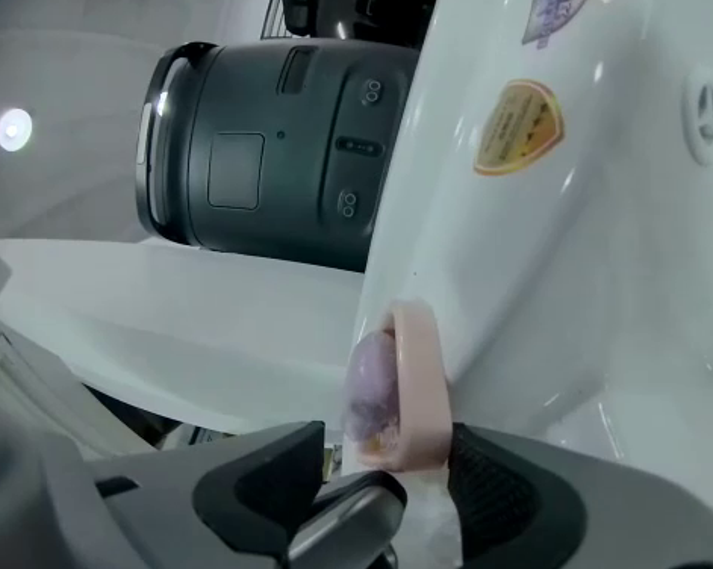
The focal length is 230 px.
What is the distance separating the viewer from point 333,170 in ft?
1.467

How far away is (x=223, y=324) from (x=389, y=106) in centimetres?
49.0

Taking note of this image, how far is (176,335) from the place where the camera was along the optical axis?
0.906 feet

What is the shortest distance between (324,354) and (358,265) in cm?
27.5

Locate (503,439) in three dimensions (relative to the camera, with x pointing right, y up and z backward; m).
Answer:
(0.052, -0.055, -0.060)

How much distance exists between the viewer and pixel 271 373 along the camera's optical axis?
11.22 inches

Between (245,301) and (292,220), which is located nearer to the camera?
(245,301)

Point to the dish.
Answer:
[414, 383]

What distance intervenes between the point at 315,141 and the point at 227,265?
298mm

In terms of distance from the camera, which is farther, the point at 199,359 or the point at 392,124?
the point at 392,124

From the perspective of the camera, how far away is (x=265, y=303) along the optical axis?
35.4 cm

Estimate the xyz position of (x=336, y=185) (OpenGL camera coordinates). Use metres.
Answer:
(-0.042, 0.202, -0.457)

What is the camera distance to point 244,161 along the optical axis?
1.460ft

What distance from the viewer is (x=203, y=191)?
469 mm

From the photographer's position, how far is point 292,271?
0.439 m

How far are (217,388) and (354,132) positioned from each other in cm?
52.0

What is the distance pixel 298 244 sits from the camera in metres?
0.509

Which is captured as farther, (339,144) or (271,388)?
(339,144)
